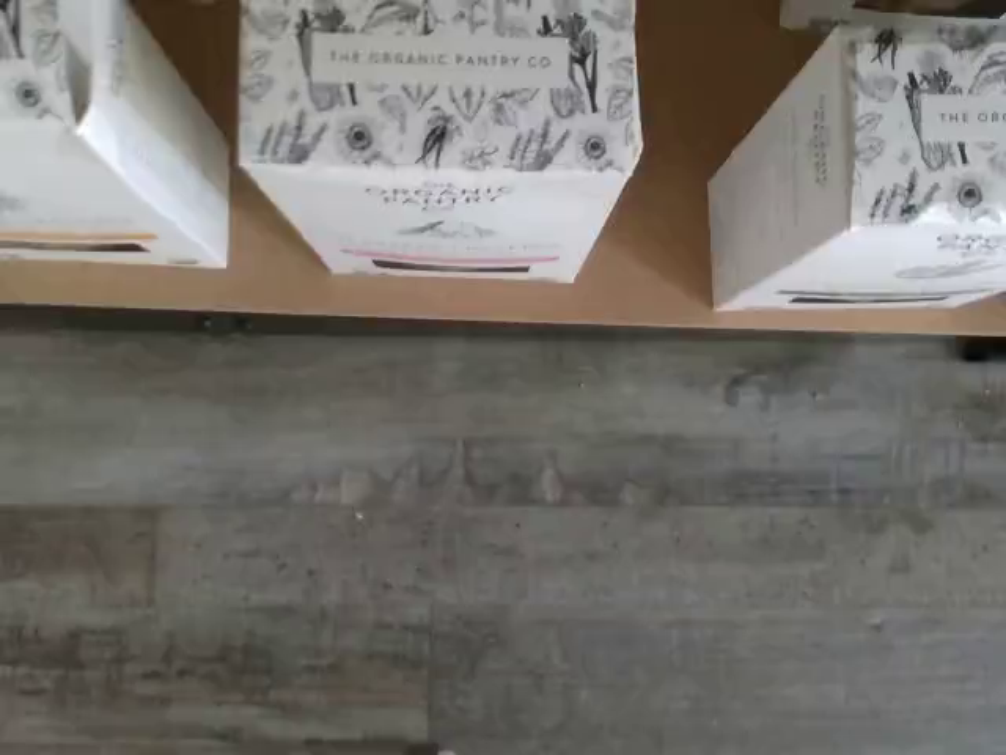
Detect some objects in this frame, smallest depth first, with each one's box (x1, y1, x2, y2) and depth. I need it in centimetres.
- white patterned box: [240, 0, 641, 282], 28.6 cm
- white patterned box: [709, 22, 1006, 310], 28.7 cm
- white patterned box: [0, 0, 229, 267], 30.8 cm

